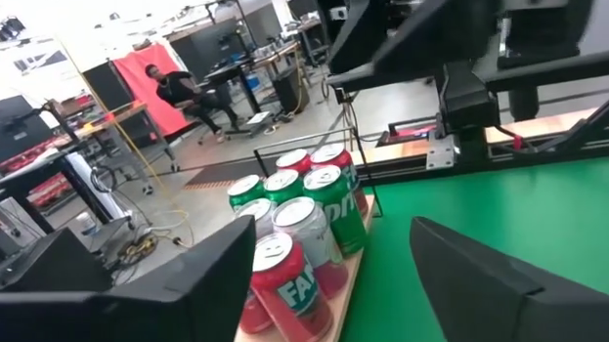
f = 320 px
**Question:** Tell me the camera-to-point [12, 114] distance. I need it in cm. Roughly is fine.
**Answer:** 253 cm

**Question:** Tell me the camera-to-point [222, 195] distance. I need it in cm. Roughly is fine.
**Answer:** 304 cm

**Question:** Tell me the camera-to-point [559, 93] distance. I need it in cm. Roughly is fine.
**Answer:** 219 cm

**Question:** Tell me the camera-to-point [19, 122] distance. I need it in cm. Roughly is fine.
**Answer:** 257 cm

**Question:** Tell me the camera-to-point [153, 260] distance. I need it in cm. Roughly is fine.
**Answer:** 248 cm

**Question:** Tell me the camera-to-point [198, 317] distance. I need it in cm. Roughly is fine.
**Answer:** 6 cm

